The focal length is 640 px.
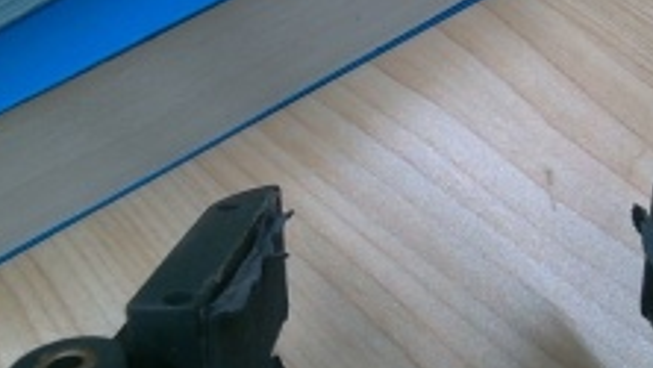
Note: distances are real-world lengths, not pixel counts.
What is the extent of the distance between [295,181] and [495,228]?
0.135ft

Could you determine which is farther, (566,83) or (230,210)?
(566,83)

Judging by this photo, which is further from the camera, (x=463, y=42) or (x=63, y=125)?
(x=463, y=42)

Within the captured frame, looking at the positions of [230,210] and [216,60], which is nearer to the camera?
[230,210]

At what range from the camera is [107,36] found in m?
0.105

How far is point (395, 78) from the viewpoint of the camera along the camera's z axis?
0.142m

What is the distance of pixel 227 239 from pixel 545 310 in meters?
0.066

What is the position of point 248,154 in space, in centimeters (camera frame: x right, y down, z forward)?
(-1.5, -0.6, 13.5)

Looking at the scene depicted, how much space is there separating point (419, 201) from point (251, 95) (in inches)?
1.55

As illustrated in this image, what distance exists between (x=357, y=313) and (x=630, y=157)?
2.64 inches

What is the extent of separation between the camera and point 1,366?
0.386 feet

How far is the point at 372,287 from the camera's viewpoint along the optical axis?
0.394 ft

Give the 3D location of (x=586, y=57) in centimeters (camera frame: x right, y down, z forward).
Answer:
(6.1, -2.9, 14.2)

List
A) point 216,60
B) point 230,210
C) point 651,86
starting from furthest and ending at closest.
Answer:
point 651,86, point 216,60, point 230,210

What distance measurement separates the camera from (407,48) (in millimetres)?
145

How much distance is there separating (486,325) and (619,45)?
3.00 inches

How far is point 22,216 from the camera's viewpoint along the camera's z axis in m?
0.119

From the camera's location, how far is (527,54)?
5.63 inches

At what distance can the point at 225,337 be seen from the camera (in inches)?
2.75

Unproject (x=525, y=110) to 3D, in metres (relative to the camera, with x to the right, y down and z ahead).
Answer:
(0.044, -0.016, 0.136)

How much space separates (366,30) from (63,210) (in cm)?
6.8

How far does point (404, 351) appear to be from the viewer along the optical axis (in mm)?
114

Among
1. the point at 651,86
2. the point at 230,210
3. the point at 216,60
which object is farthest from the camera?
the point at 651,86
